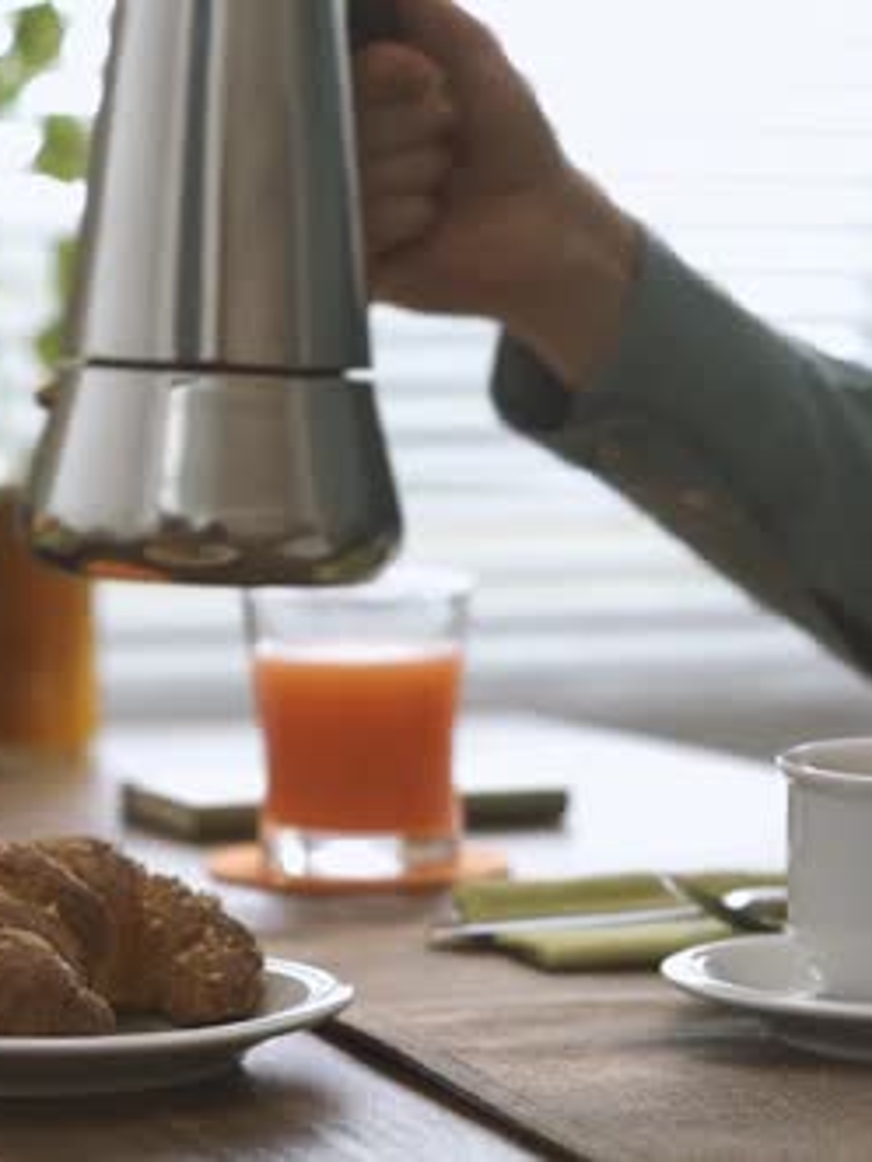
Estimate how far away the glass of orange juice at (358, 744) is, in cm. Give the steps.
Edges: (397, 566), (395, 882)
Physical size ≈ 9.9 cm
Apparent size = √((397 - 395)² + (882 - 566)²) = 316 px
Focal length ≈ 4970 px
Depth = focal length · physical size / apparent size = 4970 · 9.9 / 316 = 155.7 cm
